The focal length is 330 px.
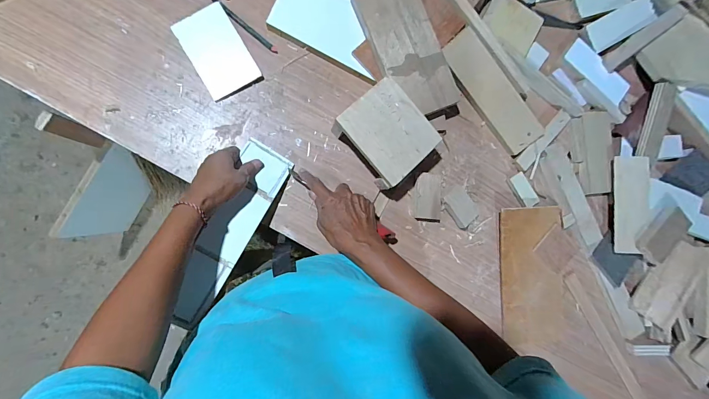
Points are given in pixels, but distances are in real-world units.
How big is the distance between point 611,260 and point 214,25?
72.6cm

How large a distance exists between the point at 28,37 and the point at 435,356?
637 millimetres

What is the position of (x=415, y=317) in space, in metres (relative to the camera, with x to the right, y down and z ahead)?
(0.048, 0.093, 0.264)

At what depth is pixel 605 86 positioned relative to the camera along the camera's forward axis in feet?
1.919

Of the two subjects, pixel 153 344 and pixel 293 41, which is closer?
pixel 153 344

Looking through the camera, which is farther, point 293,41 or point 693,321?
point 693,321

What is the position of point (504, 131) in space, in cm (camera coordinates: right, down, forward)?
(24.5, -11.1, 55.4)

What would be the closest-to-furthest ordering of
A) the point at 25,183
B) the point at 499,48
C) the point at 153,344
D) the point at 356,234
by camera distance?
1. the point at 153,344
2. the point at 356,234
3. the point at 499,48
4. the point at 25,183

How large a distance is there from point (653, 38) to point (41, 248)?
1724 millimetres

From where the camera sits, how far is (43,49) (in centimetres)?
44.7

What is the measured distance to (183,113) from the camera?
479 mm

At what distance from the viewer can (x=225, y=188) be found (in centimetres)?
40.3

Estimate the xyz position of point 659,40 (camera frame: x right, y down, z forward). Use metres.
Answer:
(0.525, -0.273, 0.593)

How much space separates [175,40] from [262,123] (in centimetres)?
17.0

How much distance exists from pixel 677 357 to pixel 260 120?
2.611ft

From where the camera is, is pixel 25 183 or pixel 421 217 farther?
pixel 25 183

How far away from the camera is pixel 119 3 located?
1.543 ft

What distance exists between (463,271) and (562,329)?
20.2cm

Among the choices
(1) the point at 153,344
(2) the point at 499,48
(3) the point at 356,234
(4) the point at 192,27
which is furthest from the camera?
(2) the point at 499,48

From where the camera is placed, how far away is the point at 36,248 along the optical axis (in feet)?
3.592

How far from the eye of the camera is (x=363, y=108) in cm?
45.5

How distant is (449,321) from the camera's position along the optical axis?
1.118 ft

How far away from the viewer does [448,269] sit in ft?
1.757
